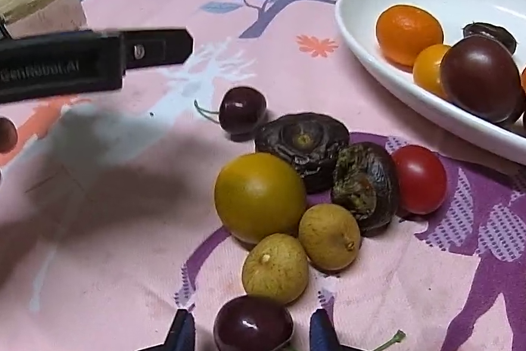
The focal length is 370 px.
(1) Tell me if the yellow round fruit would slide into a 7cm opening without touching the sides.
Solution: Yes.
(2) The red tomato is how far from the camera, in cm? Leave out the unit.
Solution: 14.3
